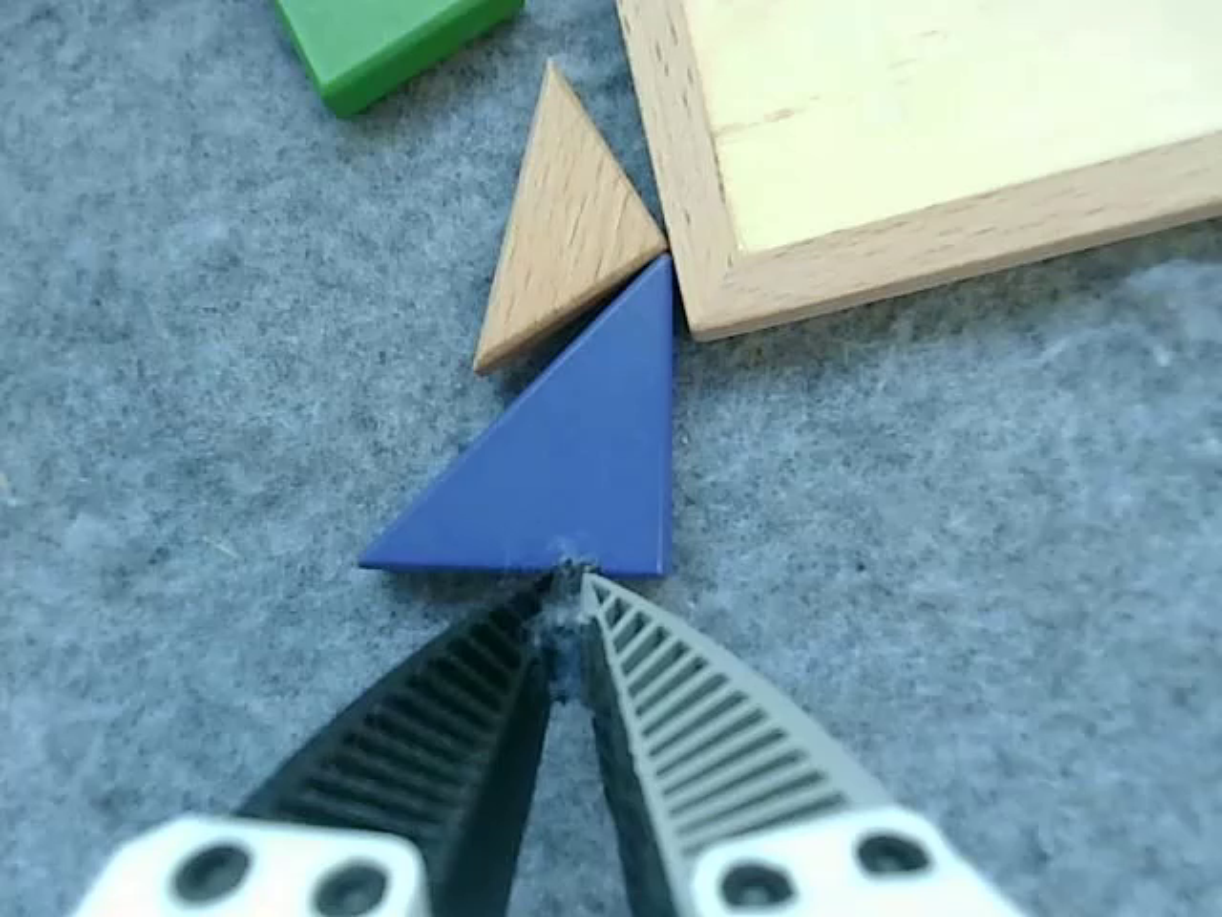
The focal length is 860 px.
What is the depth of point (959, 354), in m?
0.124
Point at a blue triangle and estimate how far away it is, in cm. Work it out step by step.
Location: (562, 482)
Edges: (511, 407), (669, 564)
Size in the image = √((669 - 511)² + (564 - 407)²) = 223 px
Physical size ≈ 3.2 cm
Depth = focal length · physical size / size in the image = 860 · 3.2 / 223 = 12.3 cm
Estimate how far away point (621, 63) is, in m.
0.133
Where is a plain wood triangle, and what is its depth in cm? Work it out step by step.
Location: (583, 234)
Edges: (511, 215), (661, 252)
Size in the image = √((661 - 511)² + (252 - 215)²) = 154 px
Physical size ≈ 2.3 cm
Depth = focal length · physical size / size in the image = 860 · 2.3 / 154 = 12.8 cm
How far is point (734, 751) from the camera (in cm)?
8.5
